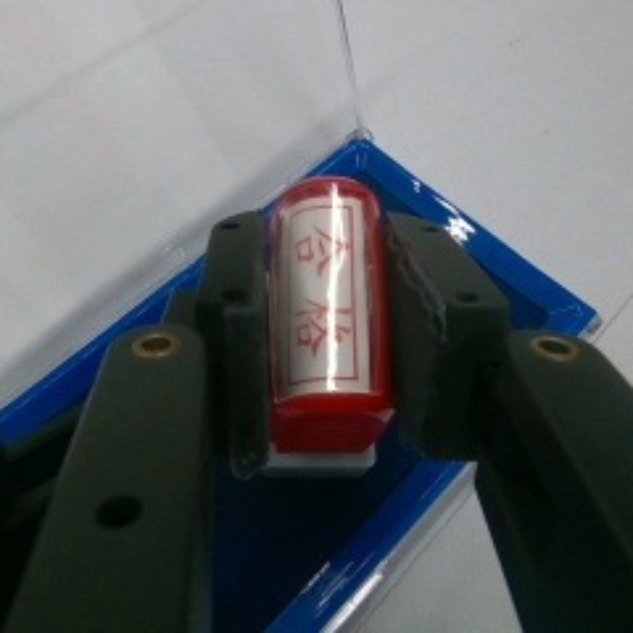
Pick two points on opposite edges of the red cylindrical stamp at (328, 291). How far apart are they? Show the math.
Actual span ≈ 5.1 cm
Endpoints: (325, 177), (333, 452)
Span in pixels = √((333 − 325)² + (452 − 177)²) = 275 px
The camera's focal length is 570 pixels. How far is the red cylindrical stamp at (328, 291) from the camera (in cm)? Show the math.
Distance = focal length × actual span ÷ span in pixels = 570 × 5.1 ÷ 275 = 10.6 cm
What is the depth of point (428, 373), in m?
0.085
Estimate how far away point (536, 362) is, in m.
0.076
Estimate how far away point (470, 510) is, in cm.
13.9
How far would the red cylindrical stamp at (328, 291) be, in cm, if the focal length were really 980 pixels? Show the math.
Distance = focal length × actual span ÷ span in pixels = 980 × 5.1 ÷ 275 = 18.2 cm
